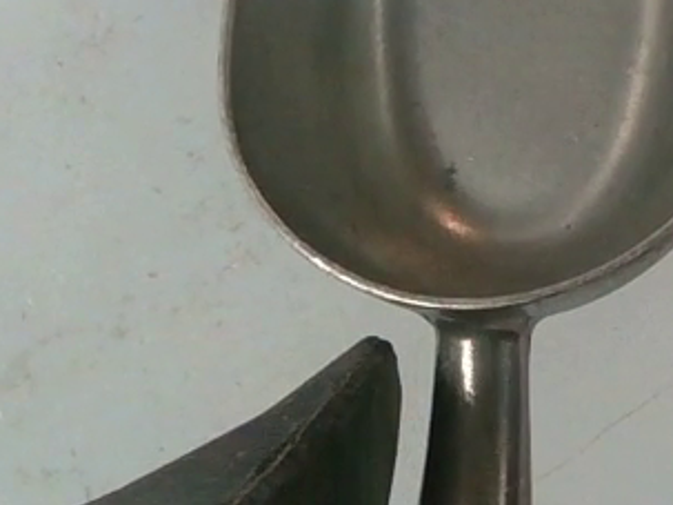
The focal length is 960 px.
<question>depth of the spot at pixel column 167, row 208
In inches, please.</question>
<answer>15.9 in</answer>
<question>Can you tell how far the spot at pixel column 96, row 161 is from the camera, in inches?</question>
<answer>16.1 in</answer>
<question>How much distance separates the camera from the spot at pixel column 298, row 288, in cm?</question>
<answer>39.7 cm</answer>
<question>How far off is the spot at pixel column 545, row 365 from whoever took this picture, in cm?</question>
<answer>39.3 cm</answer>
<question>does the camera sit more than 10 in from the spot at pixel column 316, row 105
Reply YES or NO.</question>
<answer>NO</answer>
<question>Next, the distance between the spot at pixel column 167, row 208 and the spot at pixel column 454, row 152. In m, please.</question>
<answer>0.259 m</answer>
